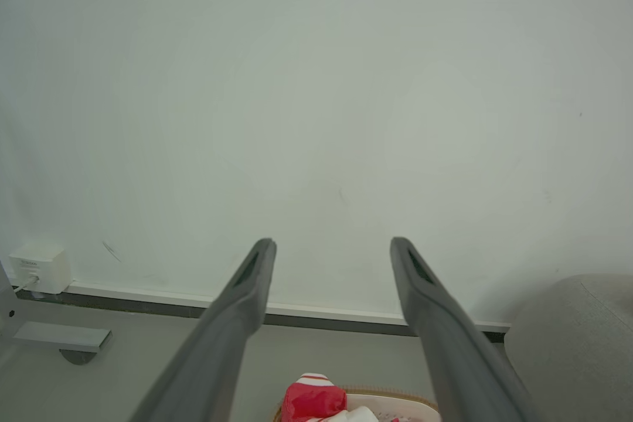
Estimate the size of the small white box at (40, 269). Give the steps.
Actual size ~ 11.1 cm
Edge pixels: (35, 242), (46, 293)
Apparent size = sqrt((46 - 35)**2 + (293 - 242)**2) = 52 px
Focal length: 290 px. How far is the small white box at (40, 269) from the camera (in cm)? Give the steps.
Distance = focal length * actual size / apparent size = 290 * 11.1 / 52 = 61.9 cm
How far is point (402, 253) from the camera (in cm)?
9.6
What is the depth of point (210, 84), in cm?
46.3
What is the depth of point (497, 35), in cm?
44.2
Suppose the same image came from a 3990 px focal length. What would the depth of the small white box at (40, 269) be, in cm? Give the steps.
Distance = focal length * actual size / apparent size = 3990 * 11.1 / 52 = 851.7 cm
